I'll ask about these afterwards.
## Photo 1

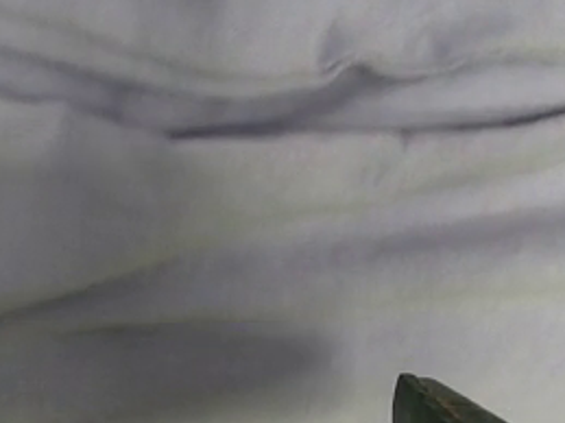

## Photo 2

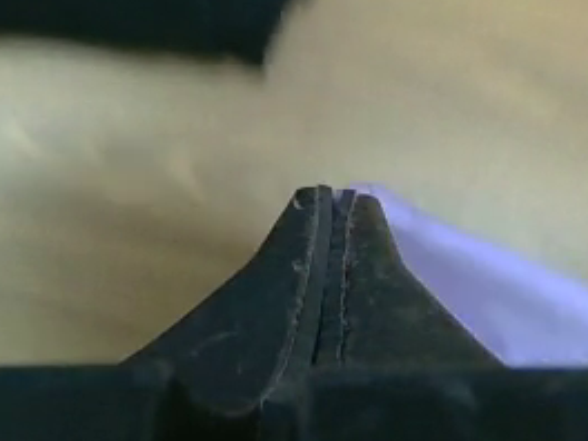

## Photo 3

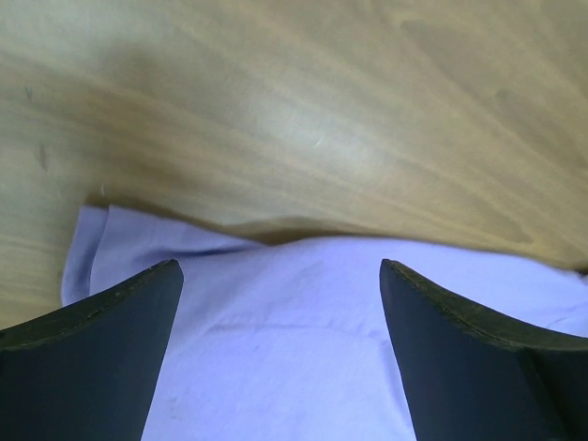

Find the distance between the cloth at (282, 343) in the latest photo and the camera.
About 0.243 meters.
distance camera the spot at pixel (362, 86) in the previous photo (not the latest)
It's roughly 0.368 meters from the lens.
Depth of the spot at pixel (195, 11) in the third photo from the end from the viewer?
0.144 meters.
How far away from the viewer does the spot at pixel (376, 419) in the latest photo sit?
Maybe 0.317 meters.
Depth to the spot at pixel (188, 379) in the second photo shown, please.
0.074 meters, roughly.
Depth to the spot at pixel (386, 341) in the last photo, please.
I'd estimate 0.286 meters.
